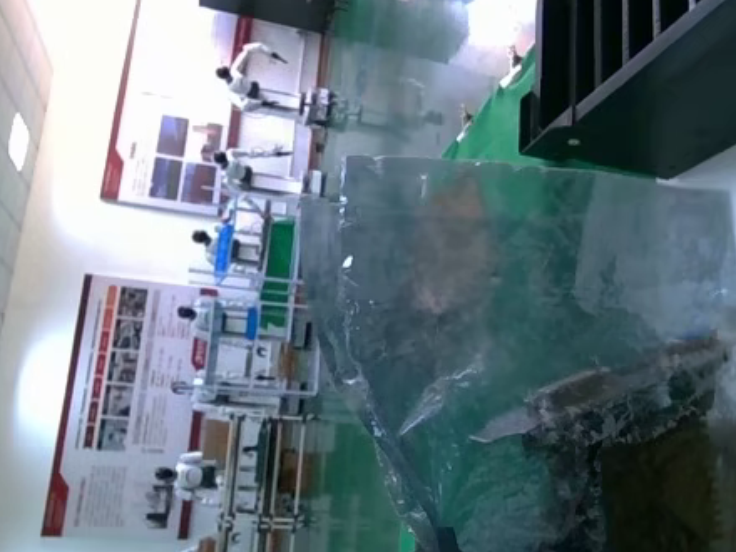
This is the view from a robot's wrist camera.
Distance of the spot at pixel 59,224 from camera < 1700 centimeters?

Yes

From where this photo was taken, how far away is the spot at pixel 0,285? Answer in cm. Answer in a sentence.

The camera sees the spot at pixel 0,285 at a depth of 692 centimeters.

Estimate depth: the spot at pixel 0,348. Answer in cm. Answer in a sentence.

The spot at pixel 0,348 appears at a camera distance of 706 centimeters.

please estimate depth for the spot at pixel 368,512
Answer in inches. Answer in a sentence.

The estimated depth of the spot at pixel 368,512 from the camera is 174 inches.

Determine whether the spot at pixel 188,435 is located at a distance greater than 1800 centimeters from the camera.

No

